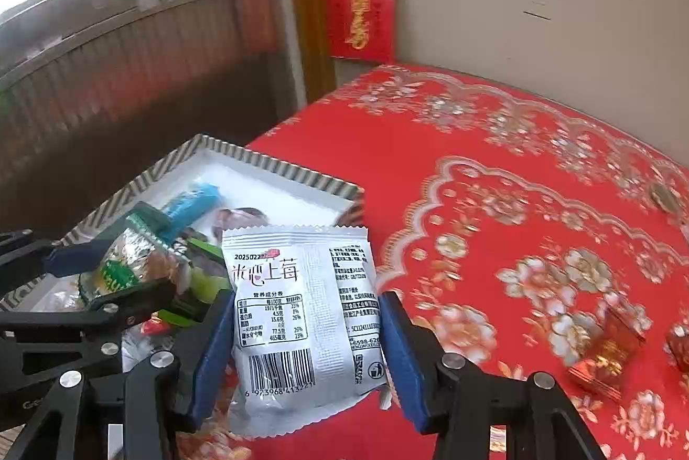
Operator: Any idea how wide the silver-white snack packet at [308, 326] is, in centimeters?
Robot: 4.9
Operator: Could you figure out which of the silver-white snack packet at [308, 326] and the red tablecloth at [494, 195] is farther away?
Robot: red tablecloth
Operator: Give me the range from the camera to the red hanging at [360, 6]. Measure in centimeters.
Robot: 57.5
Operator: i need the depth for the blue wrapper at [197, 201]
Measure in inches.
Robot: 11.9
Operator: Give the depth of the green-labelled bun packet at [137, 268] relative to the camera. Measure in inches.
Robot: 6.2
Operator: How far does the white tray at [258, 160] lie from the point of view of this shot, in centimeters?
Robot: 32.3
